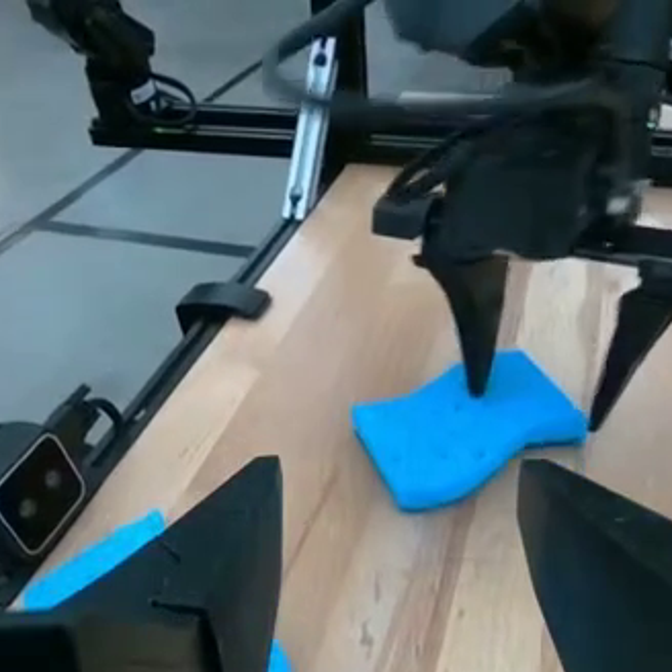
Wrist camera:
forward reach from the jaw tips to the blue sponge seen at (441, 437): 19.6 cm.
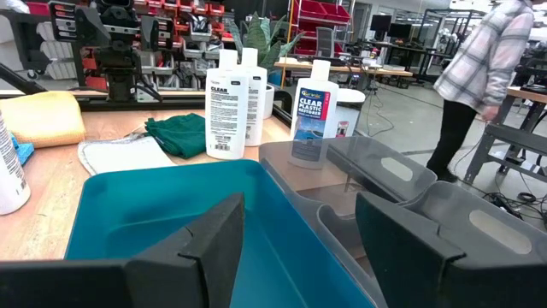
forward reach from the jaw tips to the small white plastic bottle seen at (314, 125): 34.8 cm.
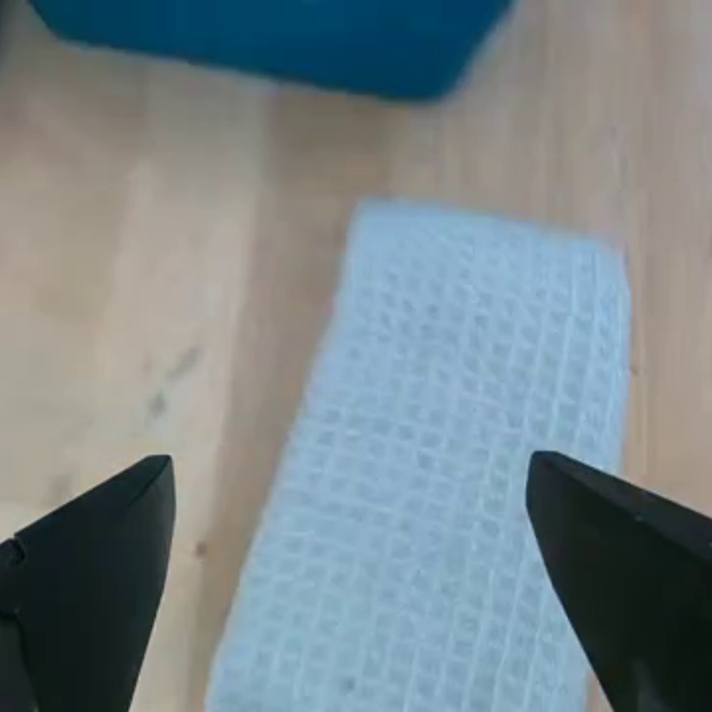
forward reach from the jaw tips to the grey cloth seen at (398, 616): 5.4 cm.
